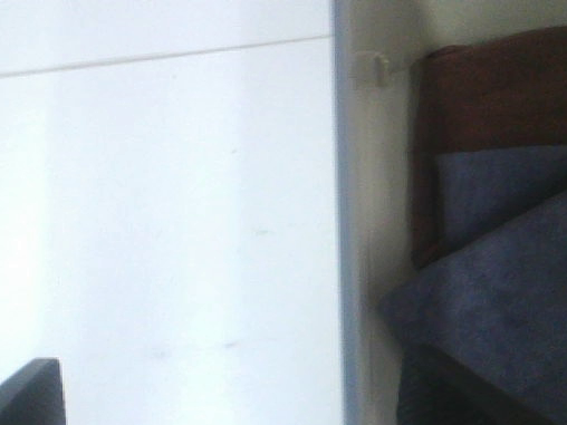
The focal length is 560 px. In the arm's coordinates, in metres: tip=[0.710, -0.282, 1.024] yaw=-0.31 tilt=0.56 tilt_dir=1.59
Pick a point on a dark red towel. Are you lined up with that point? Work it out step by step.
Dark red towel: at (497, 100)
Spot straight below the gripper: (292, 355)
Error right in the image ≈ 0.137 m
Error up in the image ≈ 0.166 m
Image right, in the arm's axes = (cos(yaw), sin(yaw)) = (cos(-0.31), sin(-0.31)) = (0.952, -0.305)
Image up, in the arm's axes = (-sin(yaw), cos(yaw)) = (0.305, 0.952)
Move = error right * image right + error up * image up = 0.137 * (0.952, -0.305) + 0.166 * (0.305, 0.952) = (0.181, 0.116) m
Target = tip + move = (0.710, -0.282) + (0.181, 0.116) = (0.891, -0.166) m
Distance to move = sqrt(0.181^2 + 0.116^2) = 0.215 m
Lined up (within 0.02 m)? 0.215 >= 0.02, so no
